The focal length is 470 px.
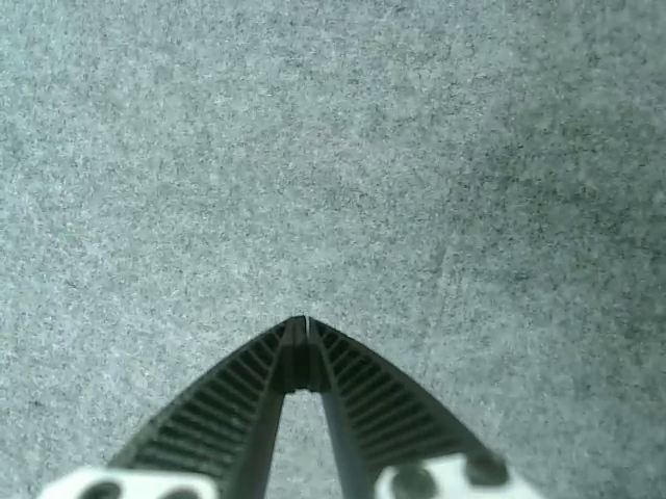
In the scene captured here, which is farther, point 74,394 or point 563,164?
point 74,394

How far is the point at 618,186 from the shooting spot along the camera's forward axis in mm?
239

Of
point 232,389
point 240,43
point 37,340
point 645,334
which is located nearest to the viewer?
point 232,389

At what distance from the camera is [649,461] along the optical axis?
0.787 ft

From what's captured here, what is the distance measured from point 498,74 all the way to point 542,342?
0.143 metres

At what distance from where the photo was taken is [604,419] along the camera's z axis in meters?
0.243

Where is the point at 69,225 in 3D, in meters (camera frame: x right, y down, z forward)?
(-0.164, -0.016, 0.295)

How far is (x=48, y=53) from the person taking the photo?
0.963 ft

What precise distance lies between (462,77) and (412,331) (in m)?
0.139

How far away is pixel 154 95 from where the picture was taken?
0.927ft

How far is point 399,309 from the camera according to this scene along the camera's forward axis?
0.853 ft

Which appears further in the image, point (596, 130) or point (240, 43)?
point (240, 43)

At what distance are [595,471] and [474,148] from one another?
0.591ft

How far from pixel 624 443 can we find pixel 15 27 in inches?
16.99

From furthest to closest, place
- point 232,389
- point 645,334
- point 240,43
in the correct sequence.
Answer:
point 240,43 → point 645,334 → point 232,389

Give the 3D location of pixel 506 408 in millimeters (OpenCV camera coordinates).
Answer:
(93, 84, 251)

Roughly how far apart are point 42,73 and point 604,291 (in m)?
0.352

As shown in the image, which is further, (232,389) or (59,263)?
(59,263)

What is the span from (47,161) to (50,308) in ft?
0.304

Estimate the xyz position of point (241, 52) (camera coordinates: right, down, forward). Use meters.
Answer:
(-0.052, -0.114, 0.273)

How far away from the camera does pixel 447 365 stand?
0.256 meters

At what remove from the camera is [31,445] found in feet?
0.993

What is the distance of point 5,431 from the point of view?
1.004ft
